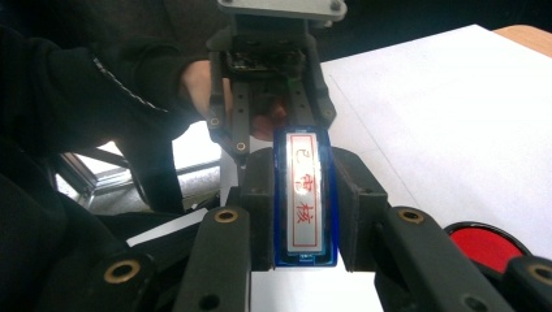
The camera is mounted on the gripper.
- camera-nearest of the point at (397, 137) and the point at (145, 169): the point at (397, 137)
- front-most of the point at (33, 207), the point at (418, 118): the point at (33, 207)
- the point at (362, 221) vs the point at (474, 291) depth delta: 28mm
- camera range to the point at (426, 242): 61mm
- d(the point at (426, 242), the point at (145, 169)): 482mm
